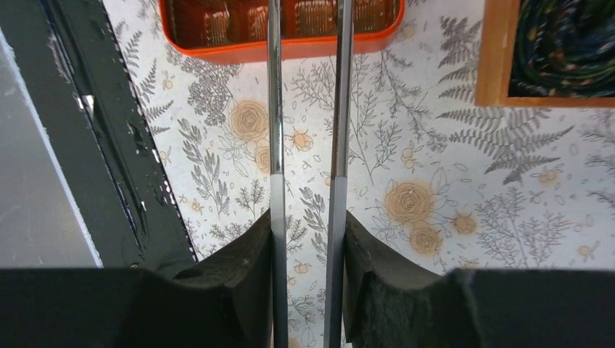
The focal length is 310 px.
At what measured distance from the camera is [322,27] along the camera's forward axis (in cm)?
27.5

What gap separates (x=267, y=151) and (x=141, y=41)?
0.541 feet

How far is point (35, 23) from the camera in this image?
12.47 inches

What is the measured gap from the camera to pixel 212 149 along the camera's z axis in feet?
1.045

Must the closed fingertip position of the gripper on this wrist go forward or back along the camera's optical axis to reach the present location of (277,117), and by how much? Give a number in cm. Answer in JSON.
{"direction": "back", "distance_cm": 4.0}

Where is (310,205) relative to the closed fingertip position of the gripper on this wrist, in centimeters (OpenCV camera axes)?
(0.1, 1.0, 16.5)

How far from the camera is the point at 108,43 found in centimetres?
31.2

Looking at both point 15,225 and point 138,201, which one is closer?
point 138,201

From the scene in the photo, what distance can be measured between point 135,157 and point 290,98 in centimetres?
18.1

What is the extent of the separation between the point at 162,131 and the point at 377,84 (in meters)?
0.220

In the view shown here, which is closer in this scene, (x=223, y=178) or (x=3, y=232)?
(x=223, y=178)

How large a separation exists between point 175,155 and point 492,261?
0.332 metres

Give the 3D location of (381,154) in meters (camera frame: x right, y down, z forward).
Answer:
(0.067, -0.021, 0.293)

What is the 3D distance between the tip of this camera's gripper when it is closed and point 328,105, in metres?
0.166

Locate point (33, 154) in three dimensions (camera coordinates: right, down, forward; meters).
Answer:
(-0.313, -0.026, 0.350)

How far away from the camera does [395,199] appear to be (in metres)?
0.299

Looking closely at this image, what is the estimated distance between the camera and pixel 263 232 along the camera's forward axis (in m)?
0.111

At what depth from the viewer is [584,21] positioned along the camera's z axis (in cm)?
19.4

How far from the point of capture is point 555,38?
0.200 metres

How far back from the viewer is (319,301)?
1.101 feet

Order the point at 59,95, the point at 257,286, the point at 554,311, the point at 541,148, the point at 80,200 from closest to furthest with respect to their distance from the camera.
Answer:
1. the point at 554,311
2. the point at 257,286
3. the point at 541,148
4. the point at 59,95
5. the point at 80,200

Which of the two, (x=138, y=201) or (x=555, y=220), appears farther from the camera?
(x=138, y=201)

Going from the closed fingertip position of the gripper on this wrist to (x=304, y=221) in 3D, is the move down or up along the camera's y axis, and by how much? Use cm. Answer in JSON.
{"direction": "down", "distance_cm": 2.6}

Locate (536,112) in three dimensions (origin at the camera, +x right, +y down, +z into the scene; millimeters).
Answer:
(193, -55, 265)

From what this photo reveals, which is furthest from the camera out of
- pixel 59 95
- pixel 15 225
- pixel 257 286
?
pixel 15 225

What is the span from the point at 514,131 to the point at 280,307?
0.260 meters

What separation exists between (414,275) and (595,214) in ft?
0.996
